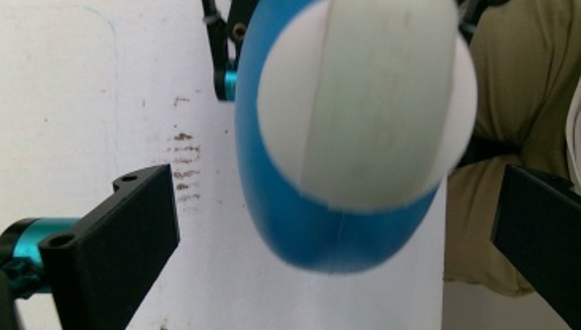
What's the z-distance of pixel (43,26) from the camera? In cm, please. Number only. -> 32.1
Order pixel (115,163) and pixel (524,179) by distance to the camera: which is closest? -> pixel (524,179)
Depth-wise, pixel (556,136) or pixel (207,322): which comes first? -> pixel (207,322)
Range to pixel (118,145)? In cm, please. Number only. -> 32.2
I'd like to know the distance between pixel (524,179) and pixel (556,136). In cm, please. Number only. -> 39.5
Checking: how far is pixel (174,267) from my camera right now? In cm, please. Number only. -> 32.2
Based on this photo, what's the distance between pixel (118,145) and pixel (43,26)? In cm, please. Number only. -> 12.6
